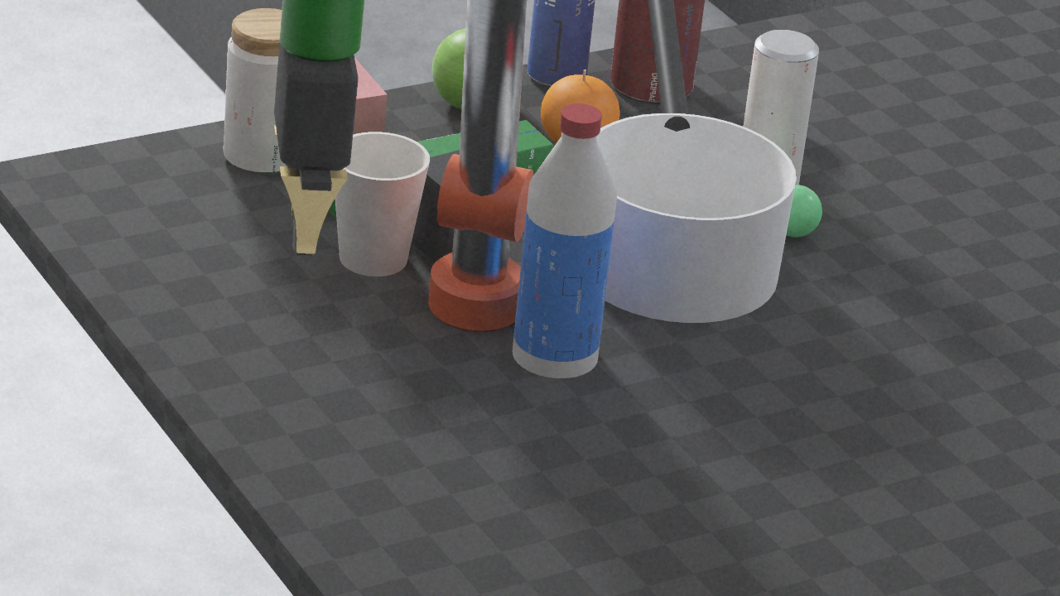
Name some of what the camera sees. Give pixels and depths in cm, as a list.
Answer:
- jar (252, 92): 263.6 cm
- can (782, 90): 266.8 cm

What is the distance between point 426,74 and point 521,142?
6.054 feet

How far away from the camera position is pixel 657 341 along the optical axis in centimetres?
251.6

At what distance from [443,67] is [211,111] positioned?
164.6 centimetres

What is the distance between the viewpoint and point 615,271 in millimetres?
2540

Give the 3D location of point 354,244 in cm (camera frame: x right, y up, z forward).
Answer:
(-13.7, 4.2, 254.7)

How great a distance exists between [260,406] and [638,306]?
329mm

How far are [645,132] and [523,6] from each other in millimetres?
303

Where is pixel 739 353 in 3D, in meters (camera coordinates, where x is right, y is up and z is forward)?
(0.162, -0.043, 2.513)

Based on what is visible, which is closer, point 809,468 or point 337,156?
point 337,156

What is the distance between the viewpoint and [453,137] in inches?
105.86

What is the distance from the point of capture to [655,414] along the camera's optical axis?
2.429m

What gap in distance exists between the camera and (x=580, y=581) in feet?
7.359

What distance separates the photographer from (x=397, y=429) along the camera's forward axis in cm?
238.2

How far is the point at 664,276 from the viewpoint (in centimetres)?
252.2

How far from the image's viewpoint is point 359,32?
188.4 cm

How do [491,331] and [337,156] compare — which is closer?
[337,156]

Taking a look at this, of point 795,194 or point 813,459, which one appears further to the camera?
point 795,194
